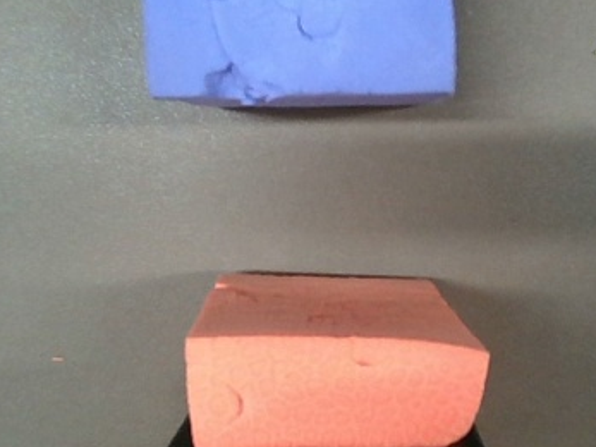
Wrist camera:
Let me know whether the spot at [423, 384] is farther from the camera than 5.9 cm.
Yes
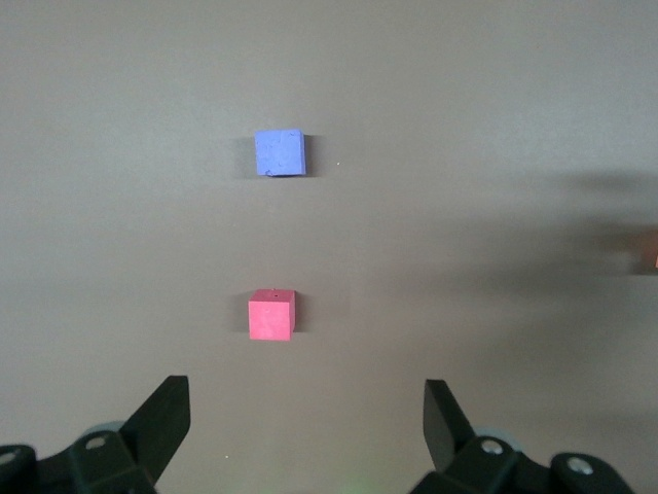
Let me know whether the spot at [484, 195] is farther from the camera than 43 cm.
Yes
